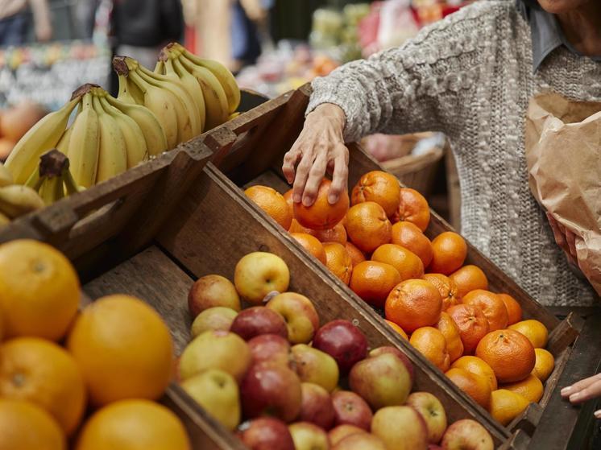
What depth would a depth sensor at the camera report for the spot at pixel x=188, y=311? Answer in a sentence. That's 1.31 m.
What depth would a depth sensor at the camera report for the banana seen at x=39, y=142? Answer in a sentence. That's 1.32 m.
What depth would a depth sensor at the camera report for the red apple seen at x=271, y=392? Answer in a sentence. That's 1.06 m.
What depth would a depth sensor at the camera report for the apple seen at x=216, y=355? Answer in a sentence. That's 1.07 m.
